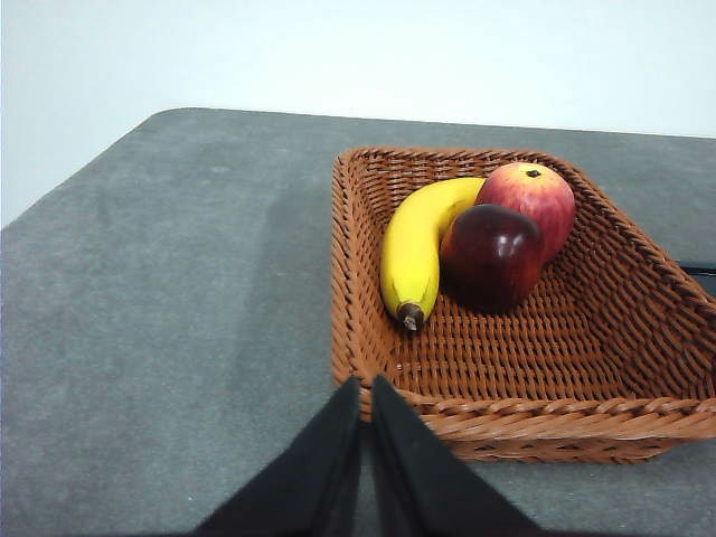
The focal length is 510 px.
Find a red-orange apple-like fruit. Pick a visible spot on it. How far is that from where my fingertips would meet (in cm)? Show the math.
Where the fingertips would meet: at (370, 390), depth ~ 12.3 cm
Red-orange apple-like fruit: at (533, 192), depth ~ 33.6 cm
Ahead = object depth - fingertip depth = 33.6 - 12.3 = 21.3 cm
Right of the fingertips ~ 10.9 cm
Down from the fingertips ~ -8.0 cm
Straight-line distance = sqrt(ahead**2 + right**2 + down**2) = sqrt(21.3**2 + 10.9**2 + (-8.0)**2) = 25.2 cm
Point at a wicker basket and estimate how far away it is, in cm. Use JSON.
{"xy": [625, 326], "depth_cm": 29.5}
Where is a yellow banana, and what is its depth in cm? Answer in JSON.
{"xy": [416, 246], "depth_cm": 31.5}
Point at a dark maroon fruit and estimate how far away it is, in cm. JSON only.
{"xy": [492, 255], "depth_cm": 29.8}
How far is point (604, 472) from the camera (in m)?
0.244
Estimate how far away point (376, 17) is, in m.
0.633
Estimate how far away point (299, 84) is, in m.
0.680
